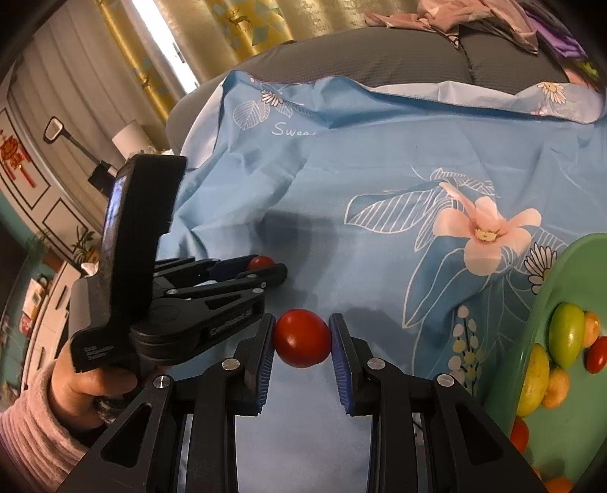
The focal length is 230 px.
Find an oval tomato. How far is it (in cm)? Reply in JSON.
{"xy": [258, 262], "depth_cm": 20.5}
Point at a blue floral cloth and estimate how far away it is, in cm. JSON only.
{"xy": [422, 220], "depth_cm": 16.9}
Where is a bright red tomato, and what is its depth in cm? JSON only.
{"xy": [302, 336], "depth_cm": 10.3}
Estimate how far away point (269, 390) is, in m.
0.152
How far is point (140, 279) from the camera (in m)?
0.086
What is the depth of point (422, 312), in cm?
14.2
